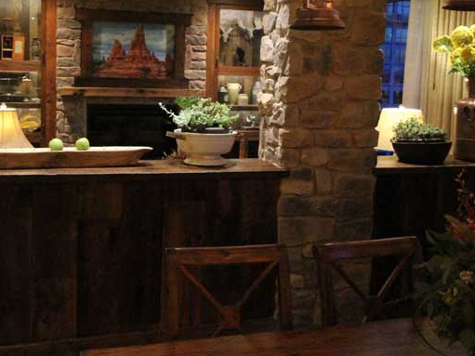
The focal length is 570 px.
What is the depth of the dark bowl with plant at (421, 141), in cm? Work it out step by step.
Endpoints: (391, 142), (451, 142)
Real size ≈ 34.0 cm
Size in pixels = 451 − 391 = 60 px
Depth = focal length × real size ÷ size in pixels = 570 × 34.0 ÷ 60 = 323.0 cm
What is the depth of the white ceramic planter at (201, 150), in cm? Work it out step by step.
Endpoints: (173, 134), (236, 137)
Real size ≈ 33.2 cm
Size in pixels = √((236 − 173)² + (137 − 134)²) = 63 px
Depth = focal length × real size ÷ size in pixels = 570 × 33.2 ÷ 63 = 300.4 cm
